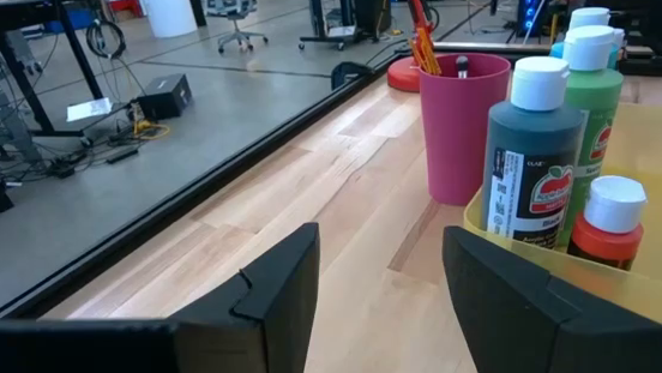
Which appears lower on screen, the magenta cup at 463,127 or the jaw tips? The jaw tips.
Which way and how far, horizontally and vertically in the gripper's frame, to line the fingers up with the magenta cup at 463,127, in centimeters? Right 8.8 cm; down 2.0 cm.
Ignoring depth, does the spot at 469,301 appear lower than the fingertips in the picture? Yep.
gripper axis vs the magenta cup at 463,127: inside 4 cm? Nope.
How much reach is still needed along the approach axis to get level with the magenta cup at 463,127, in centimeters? 22.5 cm.
